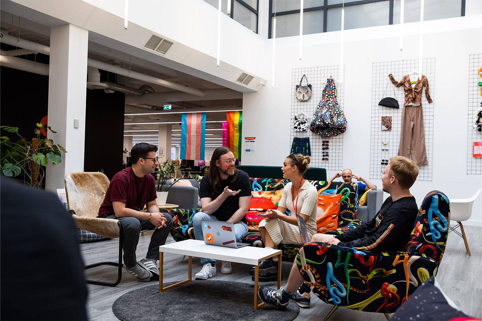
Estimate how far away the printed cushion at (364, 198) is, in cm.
530.1
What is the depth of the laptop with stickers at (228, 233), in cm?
307.2
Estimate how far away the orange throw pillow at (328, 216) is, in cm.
399.4
